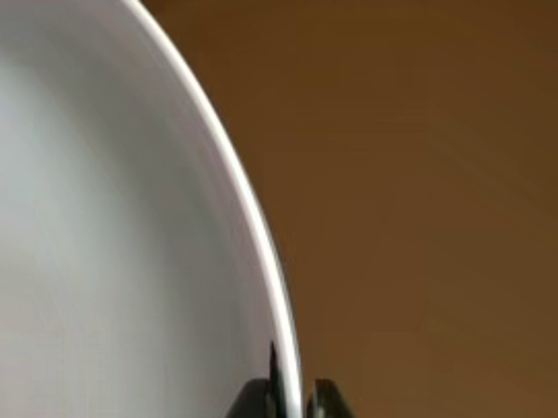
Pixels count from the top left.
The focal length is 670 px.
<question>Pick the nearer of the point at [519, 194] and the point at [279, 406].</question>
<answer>The point at [279, 406]</answer>
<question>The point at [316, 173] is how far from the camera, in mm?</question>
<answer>Approx. 761 millimeters</answer>
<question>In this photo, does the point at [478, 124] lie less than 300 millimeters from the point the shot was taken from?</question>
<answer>No</answer>
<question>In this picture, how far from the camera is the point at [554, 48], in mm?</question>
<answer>Approx. 694 millimeters</answer>
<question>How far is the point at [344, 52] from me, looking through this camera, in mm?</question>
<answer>Approx. 745 millimeters</answer>
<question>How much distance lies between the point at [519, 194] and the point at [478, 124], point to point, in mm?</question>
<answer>Approx. 88 millimeters</answer>
